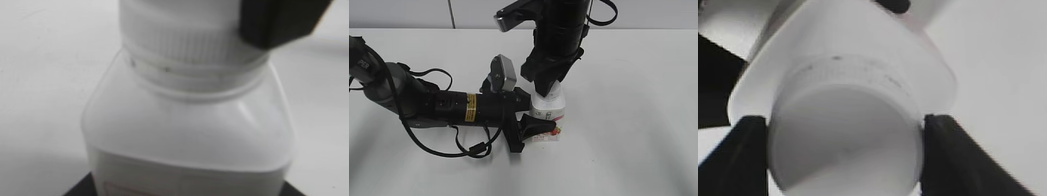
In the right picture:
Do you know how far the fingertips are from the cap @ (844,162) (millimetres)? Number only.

10

